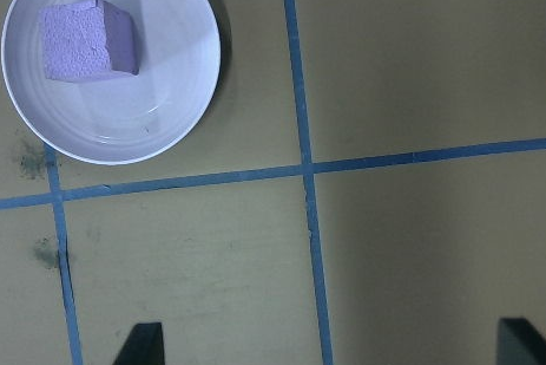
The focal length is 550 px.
the purple block width estimate:
81 mm
est. distance the lavender plate located at x=181, y=76 to the purple block located at x=86, y=41:
91 mm
the purple block depth value:
445 mm
